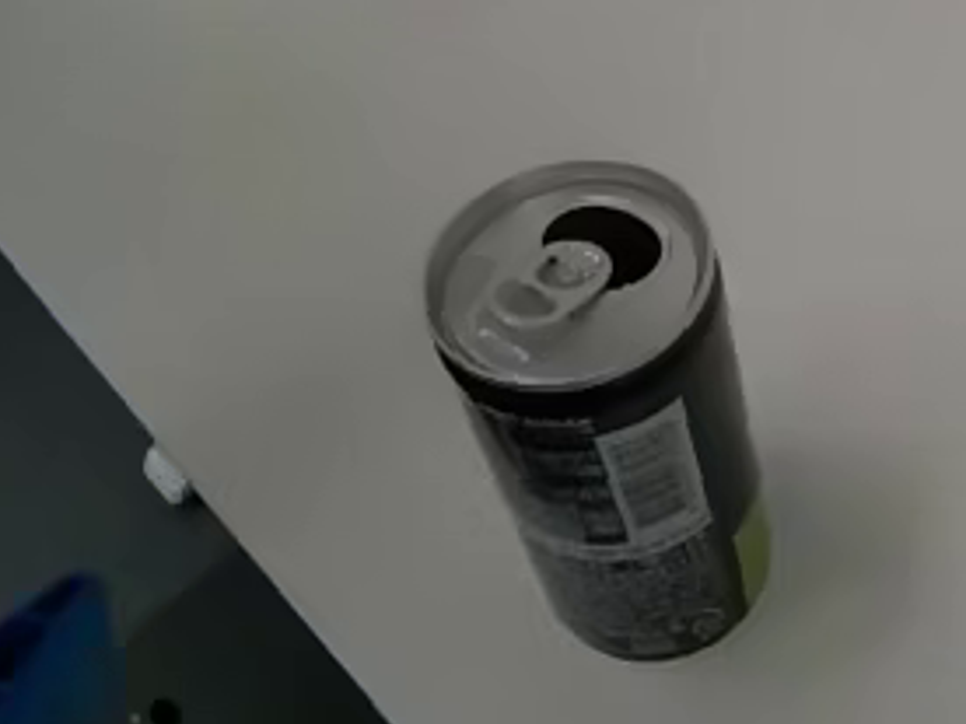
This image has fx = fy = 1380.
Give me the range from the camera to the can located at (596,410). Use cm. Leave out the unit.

23.1

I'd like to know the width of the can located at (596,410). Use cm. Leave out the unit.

5.0

